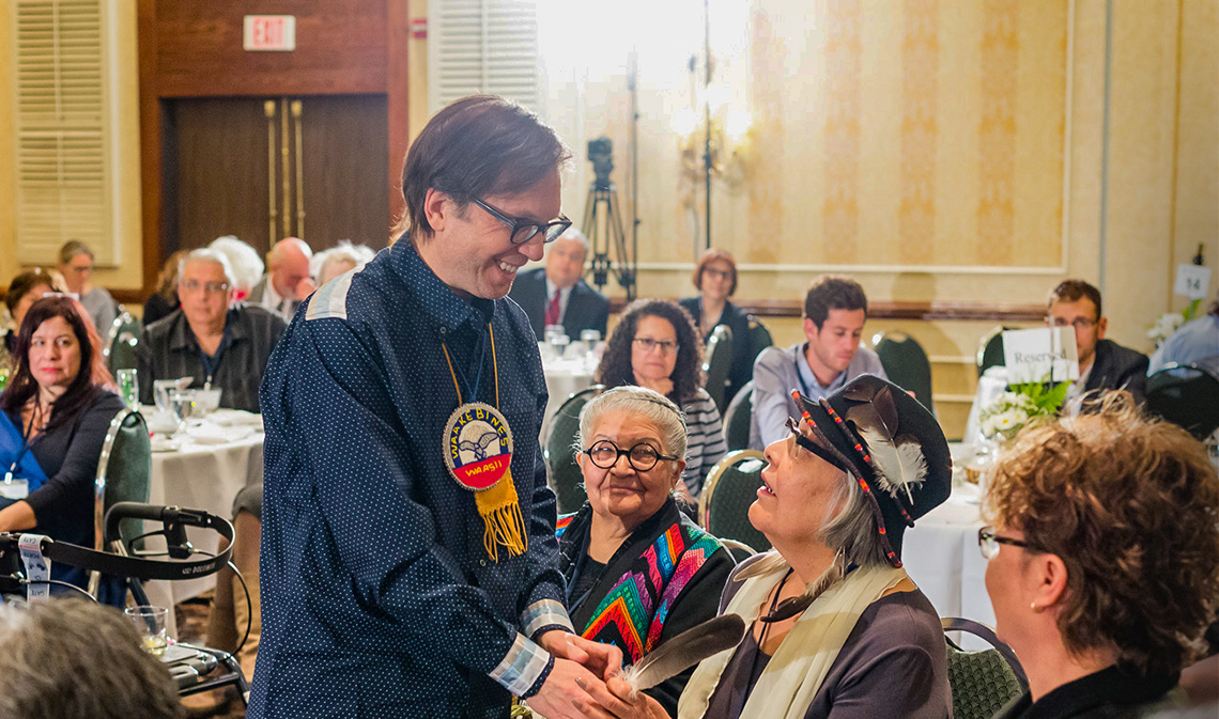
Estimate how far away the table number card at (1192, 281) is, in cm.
688.1
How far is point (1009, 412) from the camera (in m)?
3.189
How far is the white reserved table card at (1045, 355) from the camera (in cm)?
348.4
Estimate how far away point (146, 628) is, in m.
2.525
